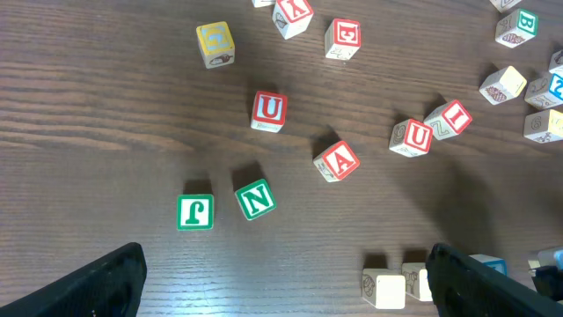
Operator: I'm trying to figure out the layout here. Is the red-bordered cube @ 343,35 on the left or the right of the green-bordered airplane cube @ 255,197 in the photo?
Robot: Right
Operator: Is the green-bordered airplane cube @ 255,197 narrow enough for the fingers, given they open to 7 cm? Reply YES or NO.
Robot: YES
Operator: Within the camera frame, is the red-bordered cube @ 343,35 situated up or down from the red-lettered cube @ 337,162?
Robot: Up
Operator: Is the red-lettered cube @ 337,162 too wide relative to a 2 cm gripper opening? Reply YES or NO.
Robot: YES
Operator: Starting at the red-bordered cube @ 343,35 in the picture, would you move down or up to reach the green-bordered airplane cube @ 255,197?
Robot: Down
